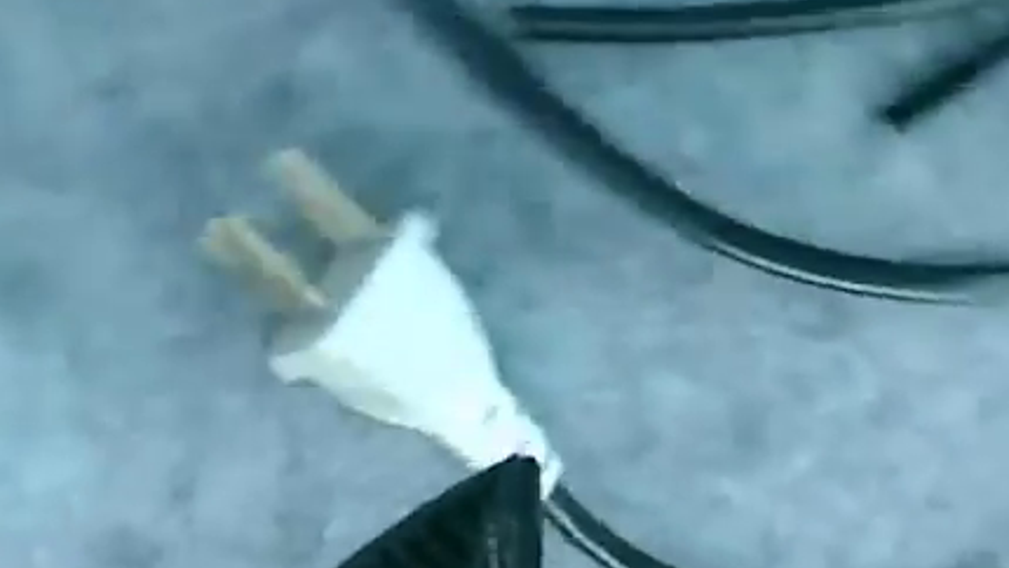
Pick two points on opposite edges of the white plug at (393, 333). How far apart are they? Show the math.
True span ≈ 2.2 cm
Edges: (309, 381), (465, 294)
Span in pixels = sqrt((465 - 309)^2 + (381 - 294)^2) = 179 px
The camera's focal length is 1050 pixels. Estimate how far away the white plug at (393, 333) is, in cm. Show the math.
Depth = focal length * true span / span in pixels = 1050 * 2.2 / 179 = 12.9 cm
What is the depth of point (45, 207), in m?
0.127
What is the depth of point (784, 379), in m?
0.153
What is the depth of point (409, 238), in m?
0.130
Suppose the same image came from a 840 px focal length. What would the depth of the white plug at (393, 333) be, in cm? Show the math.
Depth = focal length * true span / span in pixels = 840 * 2.2 / 179 = 10.3 cm
